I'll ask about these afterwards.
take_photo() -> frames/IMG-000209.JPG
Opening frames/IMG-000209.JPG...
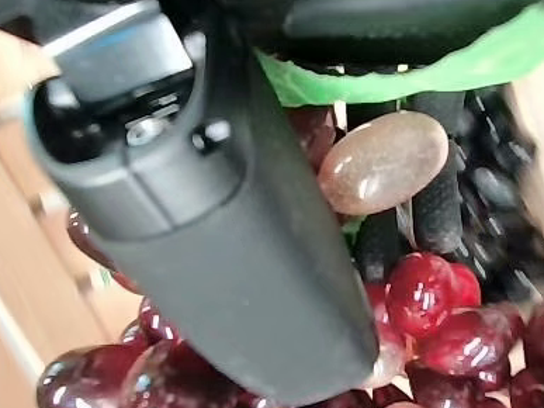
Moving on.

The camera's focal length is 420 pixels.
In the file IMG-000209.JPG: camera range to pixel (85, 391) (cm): 10
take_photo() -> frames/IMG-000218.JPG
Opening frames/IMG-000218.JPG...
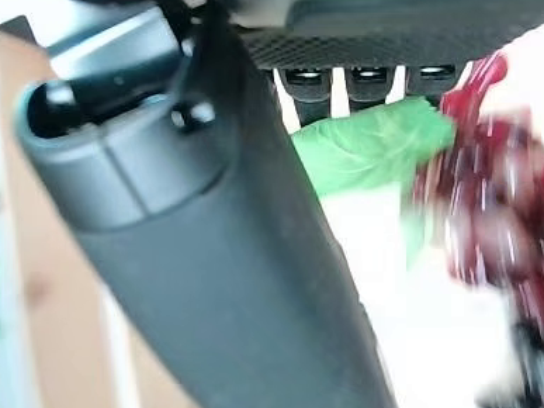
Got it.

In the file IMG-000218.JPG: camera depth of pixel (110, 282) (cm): 7
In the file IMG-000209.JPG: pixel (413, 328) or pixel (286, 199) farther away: pixel (413, 328)
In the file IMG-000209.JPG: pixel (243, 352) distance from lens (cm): 7
